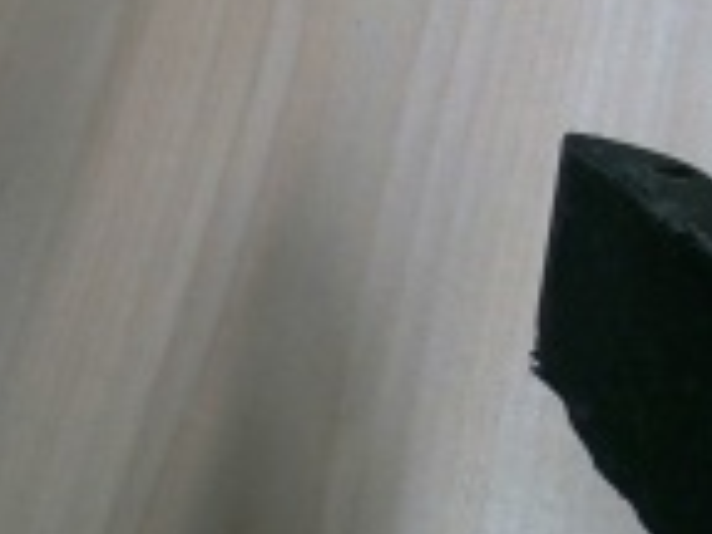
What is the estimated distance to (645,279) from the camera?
92mm

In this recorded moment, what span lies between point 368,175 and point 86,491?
0.06m

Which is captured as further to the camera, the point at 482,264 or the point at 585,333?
the point at 482,264

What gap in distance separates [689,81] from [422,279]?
0.05 m

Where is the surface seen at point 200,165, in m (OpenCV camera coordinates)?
(-0.024, -0.015, 0.161)

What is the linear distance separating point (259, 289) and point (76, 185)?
1.24 inches

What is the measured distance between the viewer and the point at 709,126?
0.578 ft

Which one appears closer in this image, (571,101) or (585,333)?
(585,333)

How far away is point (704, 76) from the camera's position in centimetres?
17.7

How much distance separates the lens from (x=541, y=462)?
0.16m

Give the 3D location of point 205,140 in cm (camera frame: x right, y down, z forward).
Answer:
(-2.3, -1.9, 16.2)

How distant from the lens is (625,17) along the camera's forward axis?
177 mm

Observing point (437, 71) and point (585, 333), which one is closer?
point (585, 333)

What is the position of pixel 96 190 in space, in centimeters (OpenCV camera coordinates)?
(-3.9, -1.1, 15.8)

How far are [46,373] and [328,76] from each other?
62 mm

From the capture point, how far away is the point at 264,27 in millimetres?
166

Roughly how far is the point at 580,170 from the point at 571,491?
75 millimetres

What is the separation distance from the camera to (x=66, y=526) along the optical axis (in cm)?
15.0

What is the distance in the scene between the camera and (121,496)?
152 mm

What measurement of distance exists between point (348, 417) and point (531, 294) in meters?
0.03

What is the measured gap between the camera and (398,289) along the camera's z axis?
0.536 feet
